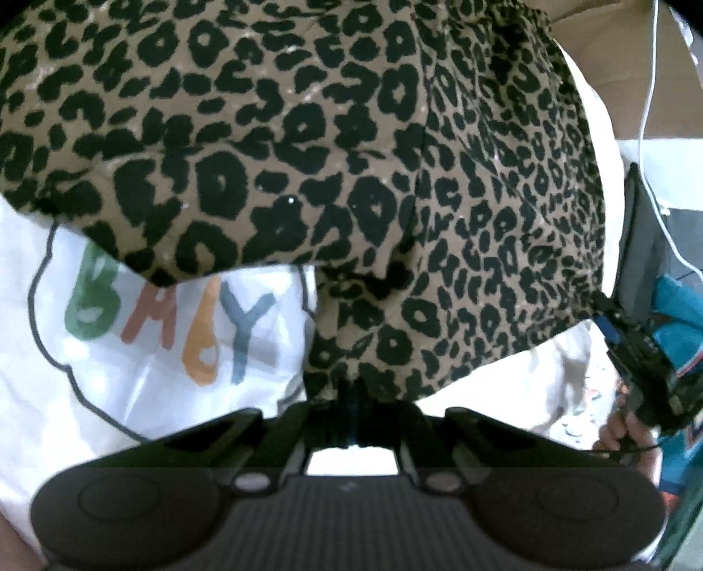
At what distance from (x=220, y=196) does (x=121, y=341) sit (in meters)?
0.08

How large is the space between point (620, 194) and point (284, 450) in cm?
49.7

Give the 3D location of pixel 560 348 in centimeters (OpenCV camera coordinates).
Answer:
(21.0, 4.0, 28.0)

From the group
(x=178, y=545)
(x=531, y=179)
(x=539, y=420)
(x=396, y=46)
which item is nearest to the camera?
(x=178, y=545)

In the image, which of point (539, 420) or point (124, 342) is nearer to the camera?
point (124, 342)

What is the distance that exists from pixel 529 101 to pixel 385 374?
24.8cm

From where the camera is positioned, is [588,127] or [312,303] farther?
[588,127]

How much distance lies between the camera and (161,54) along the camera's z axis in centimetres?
10.1

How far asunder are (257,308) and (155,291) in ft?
0.16

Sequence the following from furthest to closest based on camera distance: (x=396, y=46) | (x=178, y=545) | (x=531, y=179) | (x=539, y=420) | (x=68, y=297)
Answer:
(x=539, y=420), (x=531, y=179), (x=396, y=46), (x=68, y=297), (x=178, y=545)

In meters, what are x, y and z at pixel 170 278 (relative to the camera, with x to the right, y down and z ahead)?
(-0.064, -0.011, 0.106)

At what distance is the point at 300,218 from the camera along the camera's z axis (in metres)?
0.12

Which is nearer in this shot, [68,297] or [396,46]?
[68,297]

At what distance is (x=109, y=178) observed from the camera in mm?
78

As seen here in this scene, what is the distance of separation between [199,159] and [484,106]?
0.22 meters

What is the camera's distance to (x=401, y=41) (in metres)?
0.13

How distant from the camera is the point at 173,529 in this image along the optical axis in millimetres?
41

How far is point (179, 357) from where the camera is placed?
5.36 inches

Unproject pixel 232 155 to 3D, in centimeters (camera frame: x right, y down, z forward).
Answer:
(-4.0, -5.3, 10.0)

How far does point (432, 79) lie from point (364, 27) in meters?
0.05

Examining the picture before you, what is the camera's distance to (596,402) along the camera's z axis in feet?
1.30

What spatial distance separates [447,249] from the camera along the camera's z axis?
0.18 m

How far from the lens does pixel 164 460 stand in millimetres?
61
